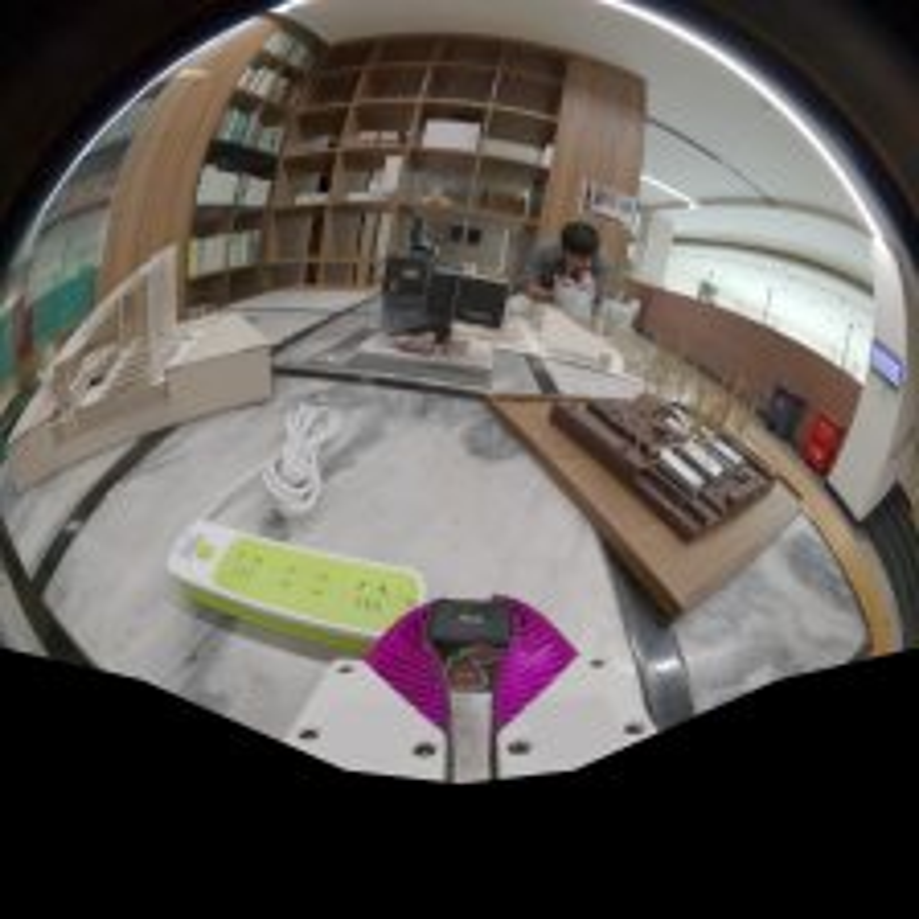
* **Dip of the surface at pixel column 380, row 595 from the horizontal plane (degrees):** 1°
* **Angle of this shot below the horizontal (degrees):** 32°
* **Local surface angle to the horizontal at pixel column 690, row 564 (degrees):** 0°
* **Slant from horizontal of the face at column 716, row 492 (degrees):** 1°
